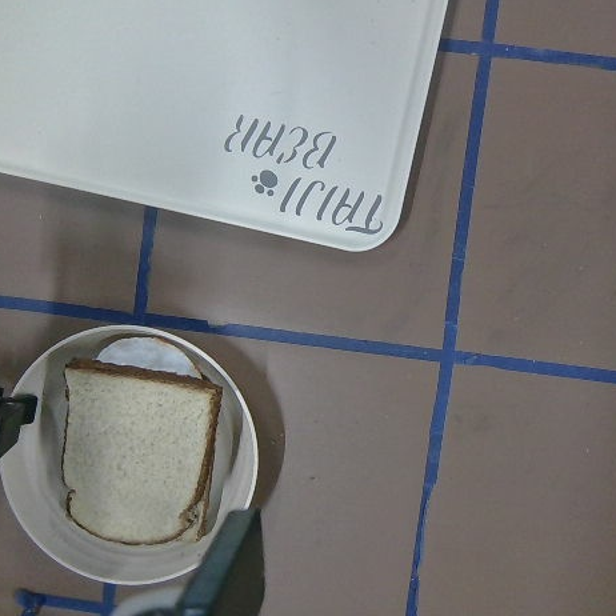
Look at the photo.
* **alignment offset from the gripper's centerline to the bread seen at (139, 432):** 0.202 m left, then 0.073 m down.
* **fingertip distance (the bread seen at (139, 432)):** 0.354 m.
